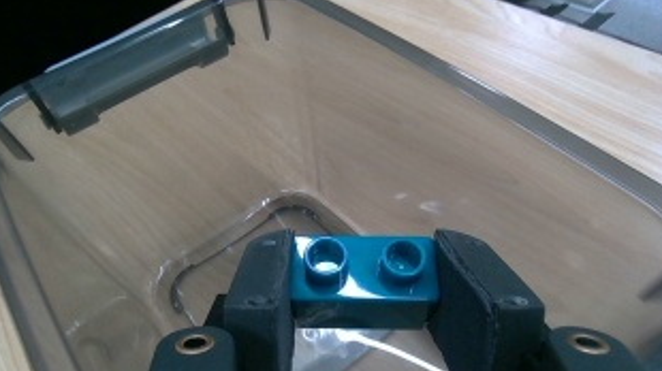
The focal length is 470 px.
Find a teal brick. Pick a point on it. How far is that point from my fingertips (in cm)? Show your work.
Where the fingertips would meet: at (362, 267), depth: about 11.2 cm
Teal brick: at (366, 280), depth: about 10.1 cm
Forward = object depth - fingertip depth = 10.1 - 11.2 = -1.1 cm
Right of the fingertips: about 0.0 cm
Down from the fingertips: about 0.2 cm
Straight-line distance = sqrt(forward^2 + right^2 + down^2) = sqrt((-1.1)^2 + 0.0^2 + 0.2^2) = 1.1 cm
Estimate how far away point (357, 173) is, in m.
0.277
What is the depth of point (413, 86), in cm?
19.2
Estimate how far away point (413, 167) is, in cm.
23.0
